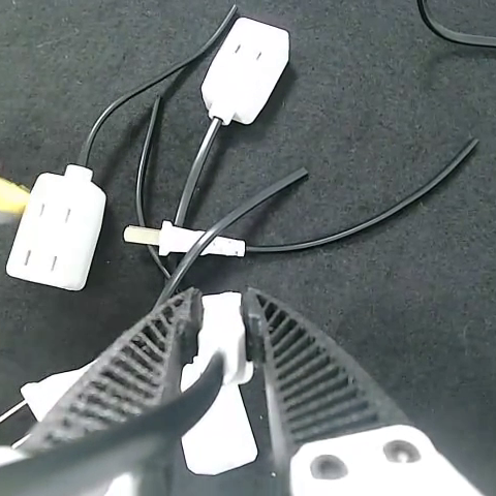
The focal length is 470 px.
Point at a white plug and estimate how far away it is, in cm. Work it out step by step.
Position in the image: (58, 233)
Opposite edges: (43, 283), (76, 166)
Size in the image = √((76 − 43)² + (283 − 166)²) = 122 px
Actual size ≈ 5.6 cm
Distance = focal length × actual size ÷ size in the image = 470 × 5.6 ÷ 122 = 21.6 cm
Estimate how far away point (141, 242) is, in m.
0.209
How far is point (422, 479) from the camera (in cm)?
7.2
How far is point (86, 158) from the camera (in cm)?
23.9
